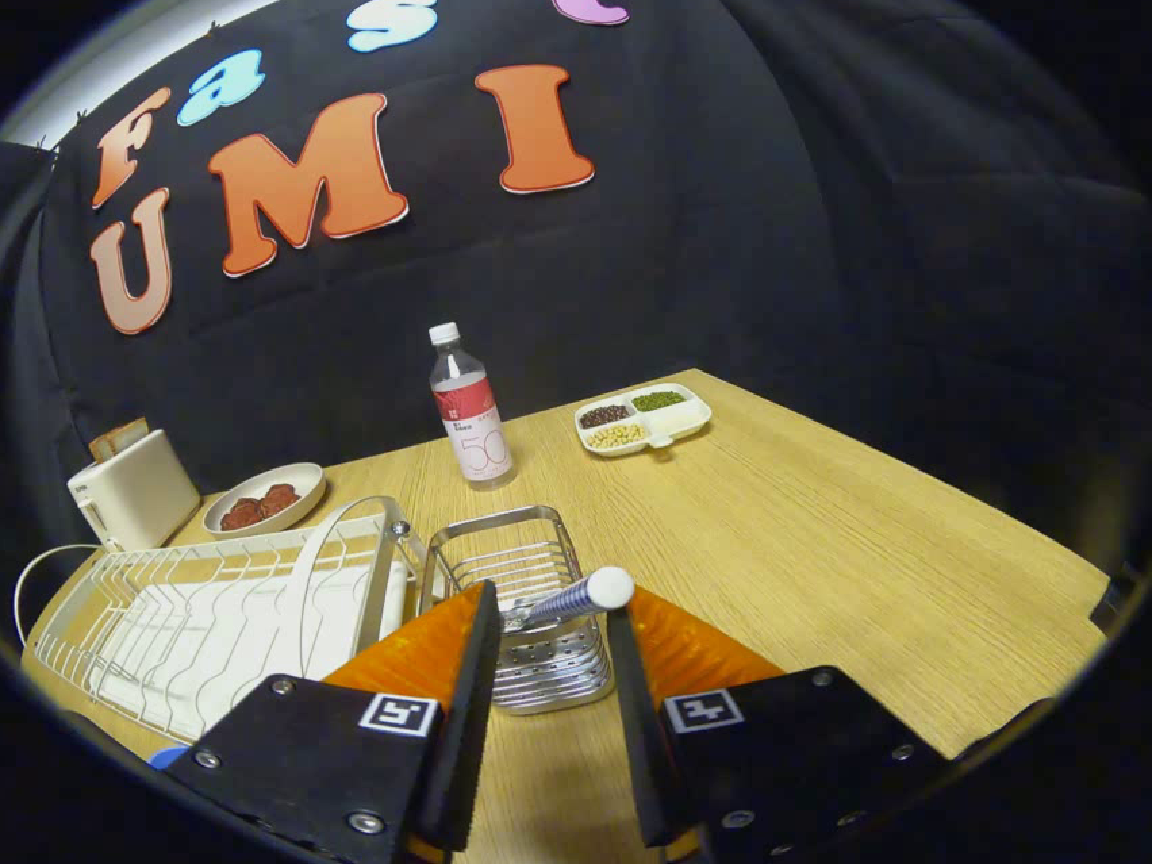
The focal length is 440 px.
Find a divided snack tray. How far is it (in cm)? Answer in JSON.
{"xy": [671, 423], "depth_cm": 48.3}
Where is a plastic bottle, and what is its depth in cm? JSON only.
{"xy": [460, 372], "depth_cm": 43.5}
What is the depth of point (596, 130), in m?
0.62
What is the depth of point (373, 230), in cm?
63.1
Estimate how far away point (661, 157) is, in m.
0.64
